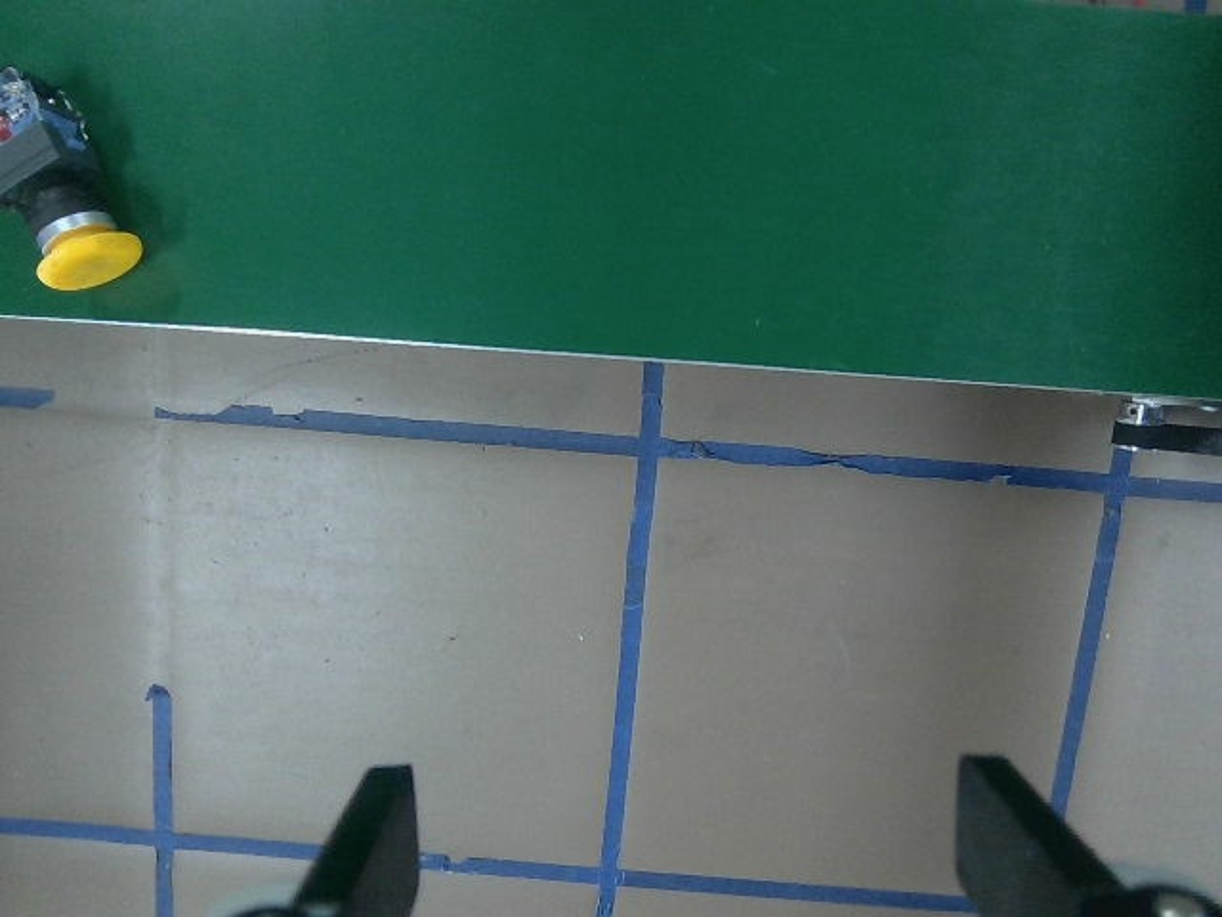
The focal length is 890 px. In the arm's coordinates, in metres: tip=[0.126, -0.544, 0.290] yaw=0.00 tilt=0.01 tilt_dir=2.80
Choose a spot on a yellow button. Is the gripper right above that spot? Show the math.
Yellow button: at (83, 258)
Where the gripper would land: (646, 516)
Gap right in the image ≈ -0.218 m
Gap up in the image ≈ 0.122 m
Image right, in the arm's axes = (cos(yaw), sin(yaw)) = (cos(0.00), sin(0.00)) = (1.000, 0.000)
Image up, in the arm's axes = (-sin(yaw), cos(yaw)) = (0.000, 1.000)
Move = gap right × image right + gap up × image up = -0.218 × (1.000, 0.000) + 0.122 × (0.000, 1.000) = (-0.218, 0.122) m
Target = tip + move = (0.126, -0.544) + (-0.218, 0.122) = (-0.092, -0.422) m
Length of the move = √((-0.218)² + 0.122²) = 0.250 m
Lined up (within 0.02 m)? 0.250 ≥ 0.02, so no
